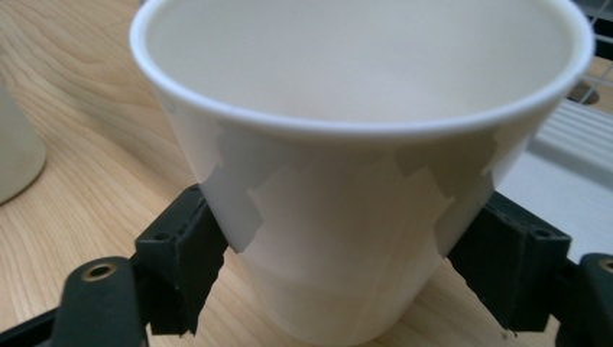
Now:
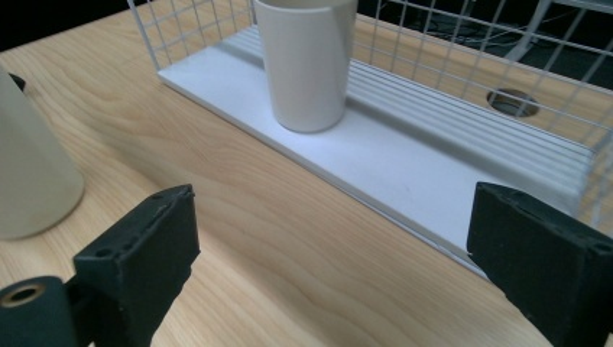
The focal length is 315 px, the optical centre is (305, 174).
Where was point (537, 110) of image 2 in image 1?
[597, 99]
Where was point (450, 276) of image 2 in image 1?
hidden
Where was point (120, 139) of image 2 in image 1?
[99, 106]
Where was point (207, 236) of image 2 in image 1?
hidden
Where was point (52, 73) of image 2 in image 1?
[25, 30]
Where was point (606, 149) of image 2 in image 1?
out of view
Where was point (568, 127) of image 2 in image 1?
out of view
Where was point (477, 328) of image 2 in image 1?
out of view
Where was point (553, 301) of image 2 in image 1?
on the gripper
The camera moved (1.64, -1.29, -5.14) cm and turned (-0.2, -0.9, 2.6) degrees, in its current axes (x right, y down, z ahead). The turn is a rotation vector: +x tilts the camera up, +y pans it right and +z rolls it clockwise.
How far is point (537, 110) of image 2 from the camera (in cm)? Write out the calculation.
Match in image 1: (597, 99)
Lens distortion: small
With the camera's turn undone = (597, 99) rotated by (0.2, 0.9, -2.6) degrees = (603, 83)
Shift in x = 603 - 537 = 66 px
Pixels from centre = 603 - 305 = 298 px
Depth = (focal length · move right - pixels from centre · move ahead) / shift = (315 · 1.64 - 298 · (-5.14)) / 66 = (516.6 - (-1531.72)) / 66 = 2048.32 / 66 = 31.0 cm
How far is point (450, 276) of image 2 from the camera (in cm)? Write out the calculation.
Match in image 1: hidden, so can't triangulate
Depth ≈ 20.3 cm
